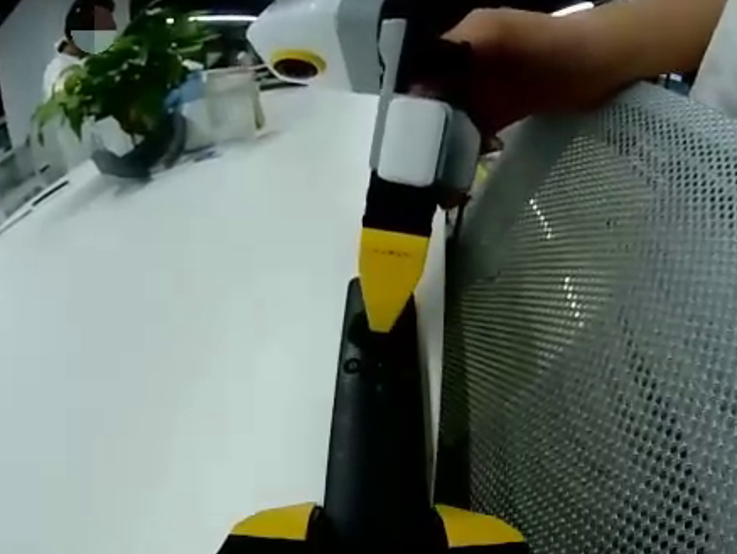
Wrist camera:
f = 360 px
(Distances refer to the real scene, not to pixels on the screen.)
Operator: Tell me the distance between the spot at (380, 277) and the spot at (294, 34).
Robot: 4.6 inches
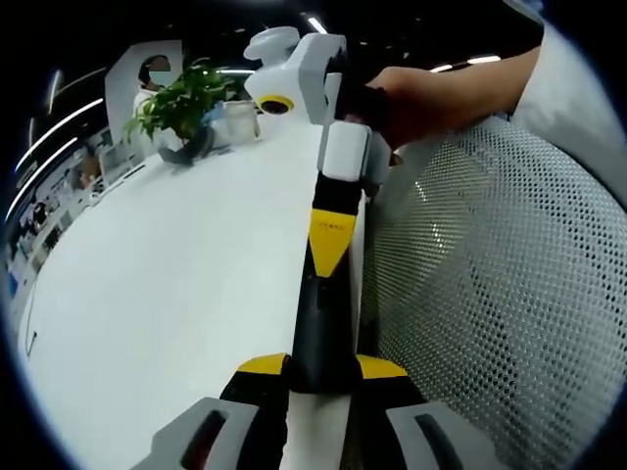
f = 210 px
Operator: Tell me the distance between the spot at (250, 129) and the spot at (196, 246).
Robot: 18.2 inches
